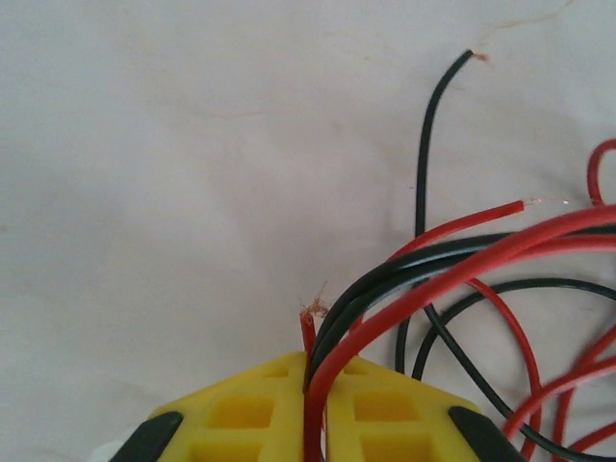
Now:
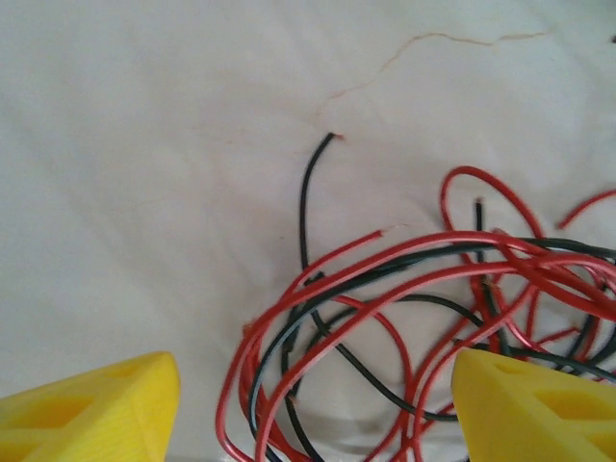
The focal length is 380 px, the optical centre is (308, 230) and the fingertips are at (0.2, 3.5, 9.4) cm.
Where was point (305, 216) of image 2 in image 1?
[429, 162]
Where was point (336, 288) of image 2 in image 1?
[468, 264]
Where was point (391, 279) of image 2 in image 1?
[534, 260]
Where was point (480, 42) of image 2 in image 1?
out of view
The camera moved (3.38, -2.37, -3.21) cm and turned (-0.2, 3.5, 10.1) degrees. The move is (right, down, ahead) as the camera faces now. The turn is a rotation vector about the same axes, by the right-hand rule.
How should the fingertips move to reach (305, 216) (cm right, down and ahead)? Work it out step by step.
Match in image 1: (429, 162)
Lens distortion: small
Without the rotation = (429, 162) rotated by (0.2, -3.5, -10.1) degrees = (390, 144)
Parallax in x = 390 - 305 = 85 px
Pixels from centre = 390 - 308 = 82 px
Depth = (focal length * move right - pixels from centre * move ahead) / parallax = (380 * 3.38 - 82 * (-3.21)) / 85 = (1284.4 - (-263.22)) / 85 = 1547.62 / 85 = 18.2 cm
Right of the camera = (x - centre x) * depth / focal length = (305 - 308) * 18.2 / 380 = -0.1 cm
Down from the camera = (y - centre y) * depth / focal length = (216 - 230) * 18.2 / 380 = -0.7 cm
From the fingertips = (right, down, depth) - fingertips = (-0.1, -0.7, 18.2) - (0.2, 3.5, 9.4) = (-0.3, -4.2, 8.8) cm
Between the fingers? no
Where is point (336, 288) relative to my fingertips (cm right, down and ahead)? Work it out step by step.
Match in image 1: (468, 264)
Lens distortion: small
Without the rotation = (468, 264) rotated by (0.2, -3.5, -10.1) degrees = (445, 236)
Parallax in x = 445 - 336 = 109 px
Pixels from centre = 445 - 308 = 137 px
Depth = (focal length * move right - pixels from centre * move ahead) / parallax = (380 * 3.38 - 137 * (-3.21)) / 109 = (1284.4 - (-439.77)) / 109 = 1724.17 / 109 = 15.8 cm
Right of the camera = (x - centre x) * depth / focal length = (336 - 308) * 15.8 / 380 = 1.2 cm
Down from the camera = (y - centre y) * depth / focal length = (288 - 230) * 15.8 / 380 = 2.4 cm
From the fingertips = (right, down, depth) - fingertips = (1.2, 2.4, 15.8) - (0.2, 3.5, 9.4) = (1.0, -1.1, 6.4) cm
Between the fingers? no
